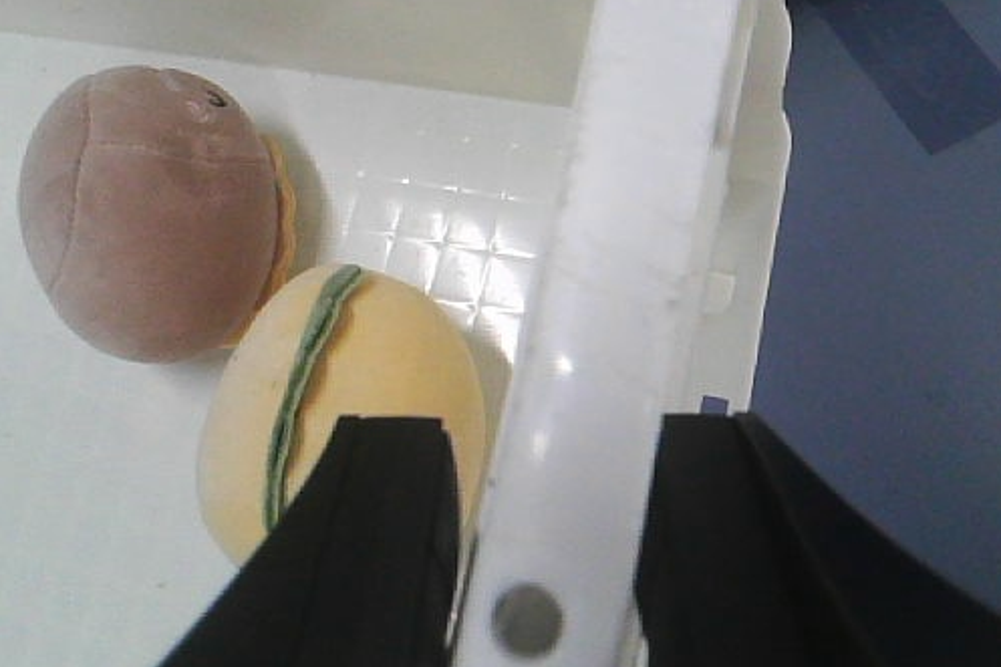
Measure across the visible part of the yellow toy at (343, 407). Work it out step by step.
Actual span ≈ 7.8 cm
Edge pixels: (207, 422), (483, 393)
Span in pixels = √((483 − 207)² + (422 − 393)²) = 278 px
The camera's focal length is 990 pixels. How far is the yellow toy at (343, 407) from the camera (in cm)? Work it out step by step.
Depth = focal length × actual span / span in pixels = 990 × 7.8 / 278 = 27.8 cm
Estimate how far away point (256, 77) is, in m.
0.368
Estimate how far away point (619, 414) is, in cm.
9.7
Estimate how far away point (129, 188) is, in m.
0.292
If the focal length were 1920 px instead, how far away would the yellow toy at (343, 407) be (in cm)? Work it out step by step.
Depth = focal length × actual span / span in pixels = 1920 × 7.8 / 278 = 53.9 cm
